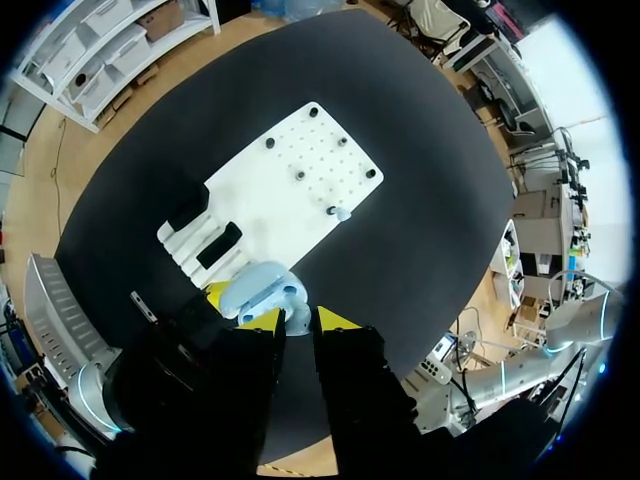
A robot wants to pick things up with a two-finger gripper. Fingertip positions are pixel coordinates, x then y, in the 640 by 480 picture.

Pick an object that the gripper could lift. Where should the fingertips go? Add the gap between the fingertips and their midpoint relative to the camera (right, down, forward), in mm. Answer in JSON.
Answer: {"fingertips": [[324, 221], [346, 205]], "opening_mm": 37, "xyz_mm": [36, -26, 268]}

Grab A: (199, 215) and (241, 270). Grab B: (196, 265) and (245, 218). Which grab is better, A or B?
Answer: B

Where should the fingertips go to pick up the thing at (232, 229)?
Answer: [[211, 232], [233, 258]]

